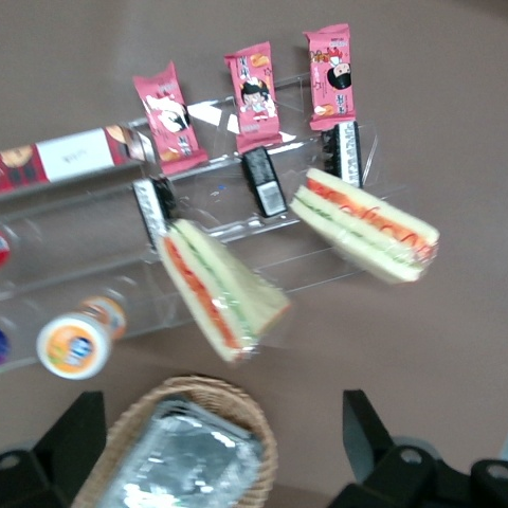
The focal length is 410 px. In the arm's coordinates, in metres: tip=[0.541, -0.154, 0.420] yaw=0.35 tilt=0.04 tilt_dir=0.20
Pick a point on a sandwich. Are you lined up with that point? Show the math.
Sandwich: pixel (391, 243)
Going straight down, the gripper lands at: (233, 285)
Error right in the image ≈ 0.134 m
Error up in the image ≈ 0.034 m
Image right, in the arm's axes = (cos(yaw), sin(yaw)) = (cos(0.35), sin(0.35)) = (0.939, 0.343)
Image up, in the arm's axes = (-sin(yaw), cos(yaw)) = (-0.343, 0.939)
Move = error right × image right + error up × image up = 0.134 × (0.939, 0.343) + 0.034 × (-0.343, 0.939) = (0.114, 0.078) m
Target = tip + move = (0.541, -0.154) + (0.114, 0.078) = (0.655, -0.076) m
Length of the move = √(0.114² + 0.078²) = 0.138 m
Lined up (within 0.02 m)? 0.138 ≥ 0.02, so no
